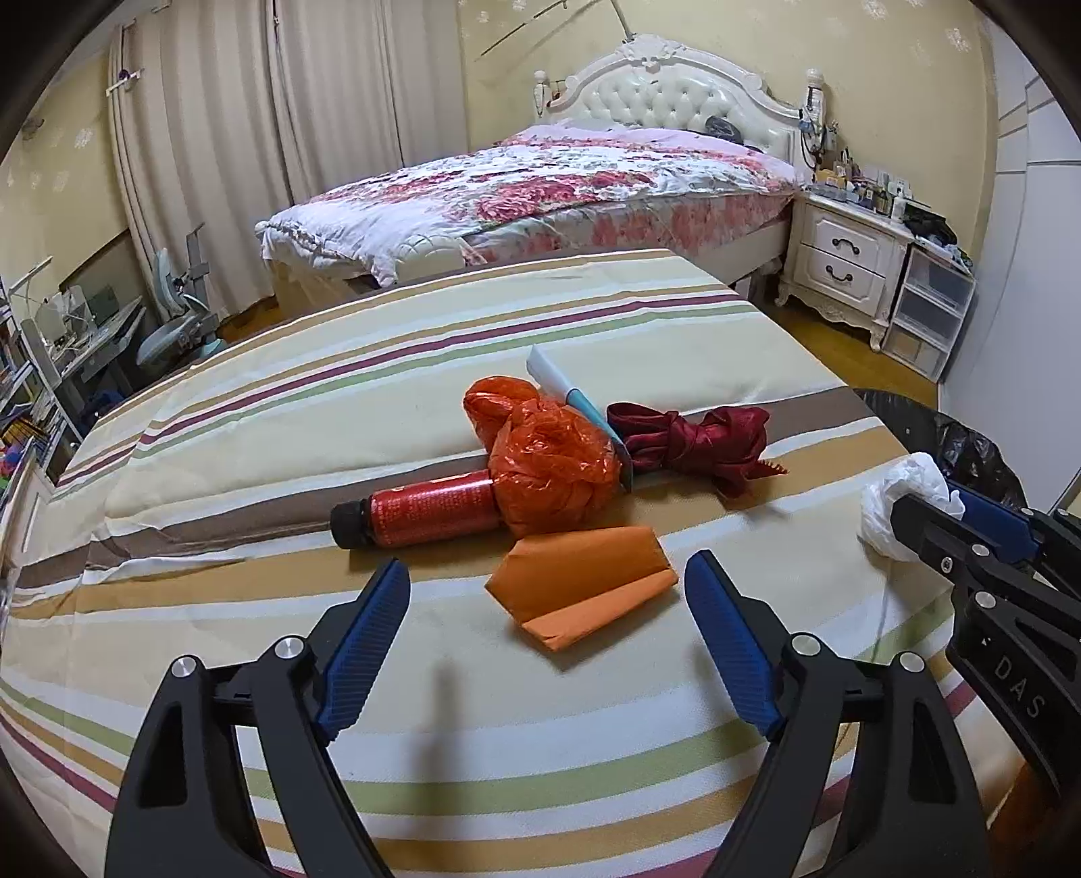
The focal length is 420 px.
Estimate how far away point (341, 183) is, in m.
2.04
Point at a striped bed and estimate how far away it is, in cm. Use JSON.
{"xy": [338, 377], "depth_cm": 25.9}
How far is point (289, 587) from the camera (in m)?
0.15
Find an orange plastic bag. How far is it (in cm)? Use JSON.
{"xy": [547, 458], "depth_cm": 13.1}
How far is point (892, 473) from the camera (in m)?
0.12
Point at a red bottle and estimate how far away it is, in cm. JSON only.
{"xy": [423, 509], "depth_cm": 14.8}
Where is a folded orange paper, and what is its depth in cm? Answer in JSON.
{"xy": [582, 582], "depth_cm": 13.0}
